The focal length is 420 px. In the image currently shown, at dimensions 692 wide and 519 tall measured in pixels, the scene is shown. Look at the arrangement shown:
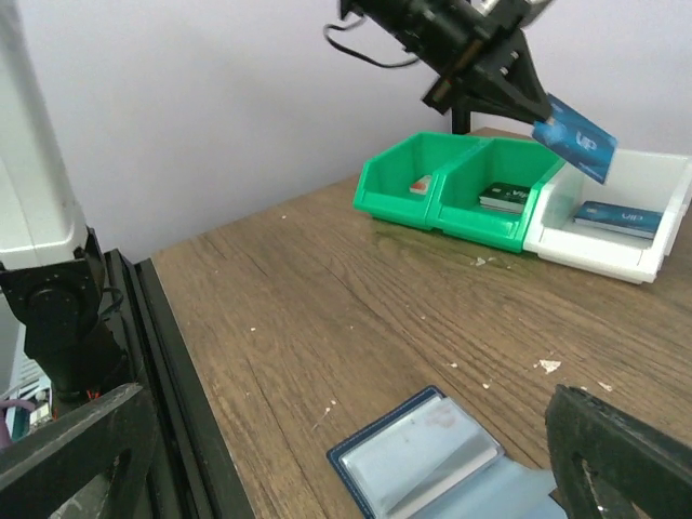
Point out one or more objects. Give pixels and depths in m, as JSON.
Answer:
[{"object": "dark card", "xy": [502, 196], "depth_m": 0.582}, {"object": "blue credit card", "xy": [575, 138], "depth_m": 0.371}]

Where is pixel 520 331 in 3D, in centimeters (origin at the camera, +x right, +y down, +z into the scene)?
(16.4, 6.7, 39.1)

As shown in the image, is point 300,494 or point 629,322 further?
point 629,322

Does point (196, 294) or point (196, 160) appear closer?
point (196, 294)

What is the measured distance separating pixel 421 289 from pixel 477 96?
0.20 m

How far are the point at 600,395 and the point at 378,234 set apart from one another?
0.33m

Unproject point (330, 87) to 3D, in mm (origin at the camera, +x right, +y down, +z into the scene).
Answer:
(-24, -308, 751)

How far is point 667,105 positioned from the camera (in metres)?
0.59

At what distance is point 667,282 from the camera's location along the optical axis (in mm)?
414

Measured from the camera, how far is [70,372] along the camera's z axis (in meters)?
0.38

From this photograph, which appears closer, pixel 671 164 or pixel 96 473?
pixel 96 473

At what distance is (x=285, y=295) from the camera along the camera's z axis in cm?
49.6

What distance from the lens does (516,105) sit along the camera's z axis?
358mm

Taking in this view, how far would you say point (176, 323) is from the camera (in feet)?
1.59

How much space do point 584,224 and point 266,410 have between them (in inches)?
16.80

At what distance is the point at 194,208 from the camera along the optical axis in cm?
71.2

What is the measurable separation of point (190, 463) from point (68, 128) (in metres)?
0.50

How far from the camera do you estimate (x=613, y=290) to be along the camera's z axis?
1.366 feet
